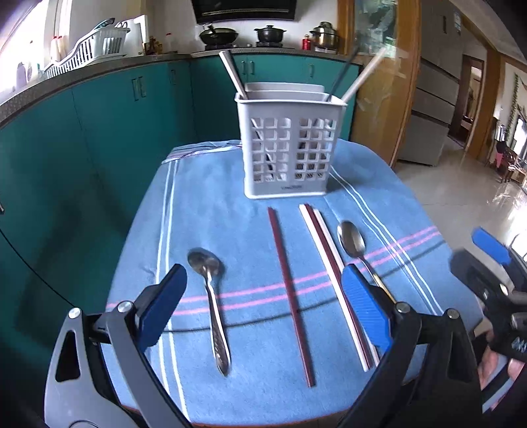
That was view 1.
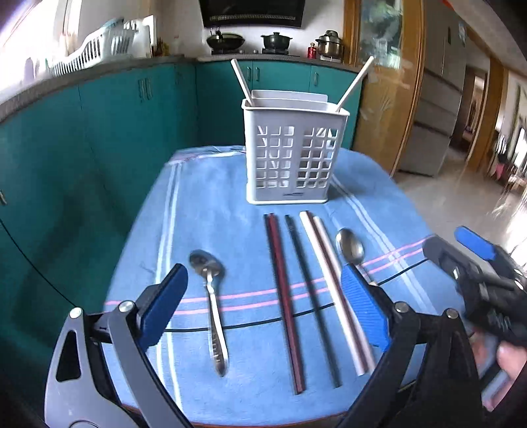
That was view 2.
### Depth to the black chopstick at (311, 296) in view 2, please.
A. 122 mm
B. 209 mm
B.

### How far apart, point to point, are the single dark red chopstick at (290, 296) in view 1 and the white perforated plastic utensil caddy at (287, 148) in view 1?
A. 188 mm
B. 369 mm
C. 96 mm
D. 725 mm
A.

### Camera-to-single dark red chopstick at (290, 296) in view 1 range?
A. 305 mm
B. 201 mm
B.

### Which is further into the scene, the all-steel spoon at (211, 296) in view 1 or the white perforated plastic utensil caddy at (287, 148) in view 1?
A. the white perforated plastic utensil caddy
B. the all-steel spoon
A.

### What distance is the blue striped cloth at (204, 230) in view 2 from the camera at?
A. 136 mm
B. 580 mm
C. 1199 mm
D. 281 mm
D.

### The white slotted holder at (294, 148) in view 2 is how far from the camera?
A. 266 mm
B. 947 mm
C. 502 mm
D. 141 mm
A.

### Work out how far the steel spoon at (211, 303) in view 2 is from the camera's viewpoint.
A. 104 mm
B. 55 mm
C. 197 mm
C.

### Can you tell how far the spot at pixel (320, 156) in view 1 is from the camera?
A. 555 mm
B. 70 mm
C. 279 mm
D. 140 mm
C.

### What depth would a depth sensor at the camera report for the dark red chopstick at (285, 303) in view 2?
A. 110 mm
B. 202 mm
B.

